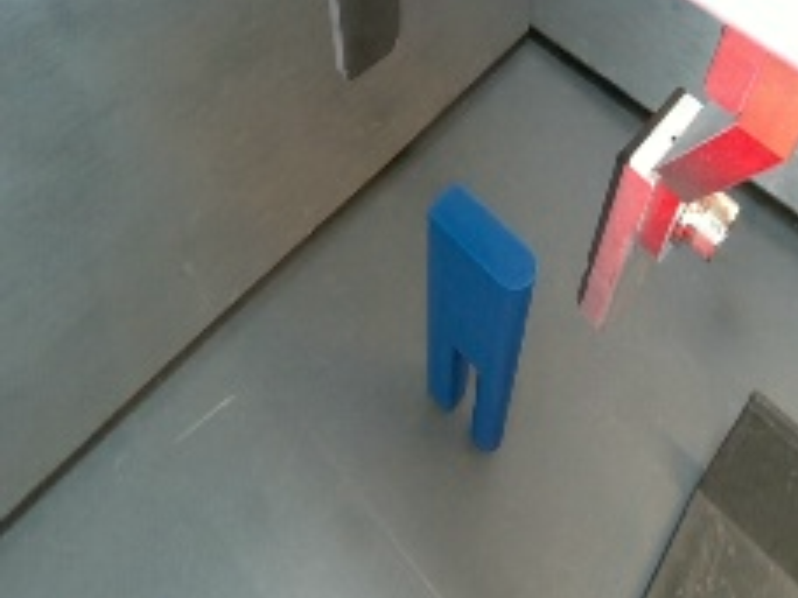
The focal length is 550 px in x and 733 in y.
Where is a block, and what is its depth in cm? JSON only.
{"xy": [481, 274], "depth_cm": 17.8}
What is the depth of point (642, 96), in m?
0.35
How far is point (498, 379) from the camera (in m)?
0.21
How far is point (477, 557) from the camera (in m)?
0.23
